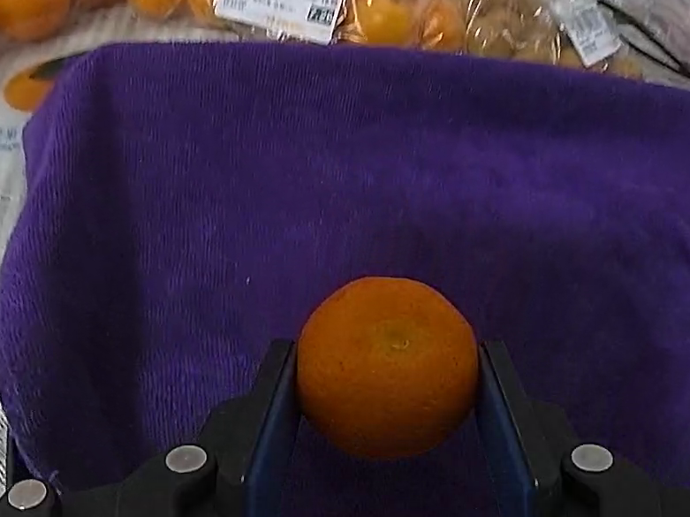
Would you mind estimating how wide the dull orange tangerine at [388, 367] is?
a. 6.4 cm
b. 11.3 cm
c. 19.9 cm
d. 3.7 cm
d
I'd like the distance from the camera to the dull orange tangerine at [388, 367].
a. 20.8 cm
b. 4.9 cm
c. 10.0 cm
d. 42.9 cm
c
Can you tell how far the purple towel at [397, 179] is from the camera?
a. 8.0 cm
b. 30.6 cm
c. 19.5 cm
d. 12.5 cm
c
